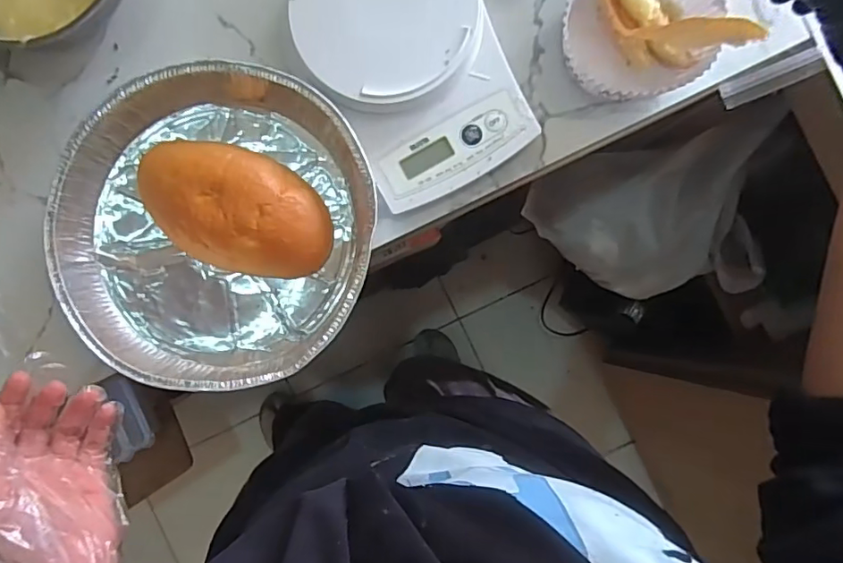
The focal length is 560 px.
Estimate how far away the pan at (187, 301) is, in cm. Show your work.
Edges: (43, 225), (375, 225)
Physical size ≈ 23.5 cm
Size in pixels = 375 - 43 = 332 px
Distance = focal length · physical size / size in pixels = 560 · 23.5 / 332 = 39.6 cm
